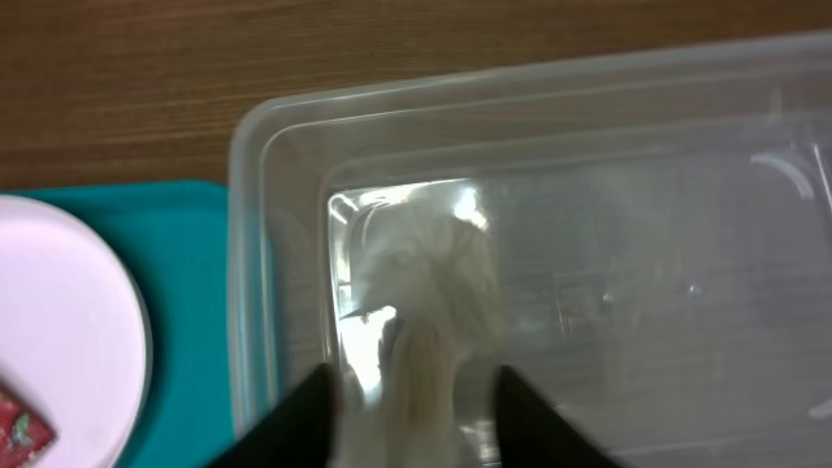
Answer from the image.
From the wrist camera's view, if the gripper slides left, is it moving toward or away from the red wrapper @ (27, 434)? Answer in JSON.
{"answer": "toward"}
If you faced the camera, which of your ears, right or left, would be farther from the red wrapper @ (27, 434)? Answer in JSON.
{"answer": "left"}
